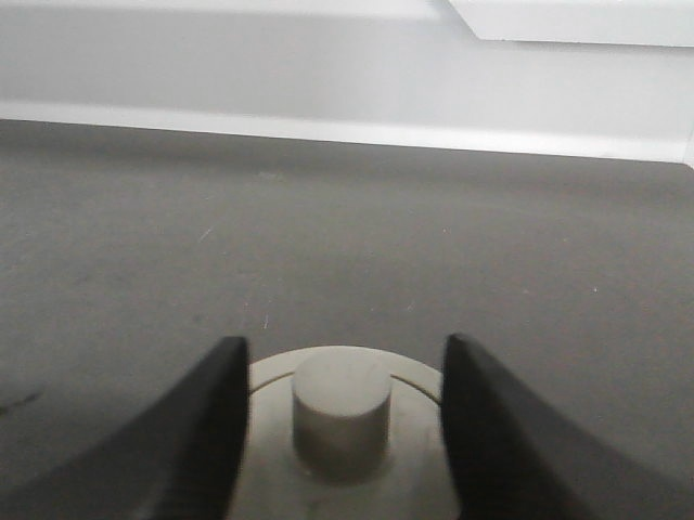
| pixel (x=613, y=505) depth (from camera) | 6 centimetres |
| pixel (x=61, y=450) → pixel (x=493, y=108) length | 57 centimetres |
| farthest of pixel (x=336, y=267) and pixel (x=73, y=222) | pixel (x=73, y=222) |
| pixel (x=61, y=450) distance from lens | 23 centimetres |
| true distance pixel (x=556, y=287) to pixel (x=73, y=222) | 38 centimetres |
| pixel (x=556, y=287) range from camera | 37 centimetres |
| pixel (x=493, y=108) camera range | 64 centimetres |
| pixel (x=39, y=69) z-depth | 72 centimetres |
